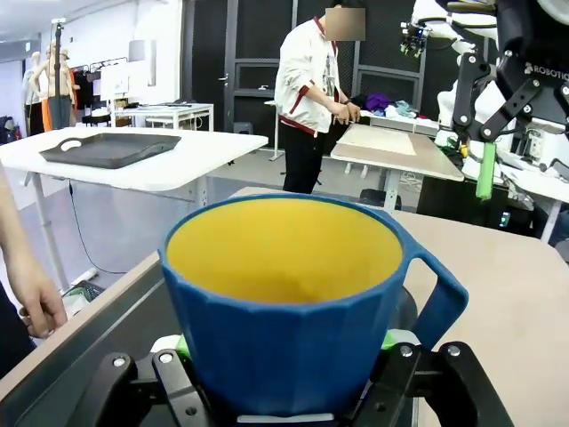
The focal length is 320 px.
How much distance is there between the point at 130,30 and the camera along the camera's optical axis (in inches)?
179.24

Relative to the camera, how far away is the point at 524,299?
1.012 feet

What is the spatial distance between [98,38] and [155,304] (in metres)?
6.481

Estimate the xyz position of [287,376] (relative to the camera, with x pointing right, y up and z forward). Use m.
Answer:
(0.001, -0.039, 0.074)

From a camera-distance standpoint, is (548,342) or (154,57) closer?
(548,342)

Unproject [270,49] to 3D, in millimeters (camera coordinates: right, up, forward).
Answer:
(-192, 2521, 4328)

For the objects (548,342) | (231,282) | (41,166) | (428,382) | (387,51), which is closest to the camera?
(428,382)

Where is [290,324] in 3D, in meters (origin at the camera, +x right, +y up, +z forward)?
(0.001, -0.022, 0.066)

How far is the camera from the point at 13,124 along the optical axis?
3785mm

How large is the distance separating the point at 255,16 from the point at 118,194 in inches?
130.76

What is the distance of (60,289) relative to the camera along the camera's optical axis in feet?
4.800

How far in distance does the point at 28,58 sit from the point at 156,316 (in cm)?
675.1

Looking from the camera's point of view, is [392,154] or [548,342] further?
[392,154]

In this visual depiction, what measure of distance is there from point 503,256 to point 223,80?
5063mm

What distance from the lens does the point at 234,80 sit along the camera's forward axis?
183.51 inches

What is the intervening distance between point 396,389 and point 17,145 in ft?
5.054

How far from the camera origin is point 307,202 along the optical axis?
12.8 centimetres

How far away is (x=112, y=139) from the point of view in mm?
926

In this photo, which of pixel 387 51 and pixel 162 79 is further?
pixel 162 79

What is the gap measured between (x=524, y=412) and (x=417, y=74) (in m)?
4.416

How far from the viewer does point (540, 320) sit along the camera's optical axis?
27.0 centimetres

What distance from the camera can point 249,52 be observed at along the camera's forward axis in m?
4.429

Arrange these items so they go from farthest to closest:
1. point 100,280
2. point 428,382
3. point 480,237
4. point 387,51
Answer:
point 387,51
point 100,280
point 480,237
point 428,382
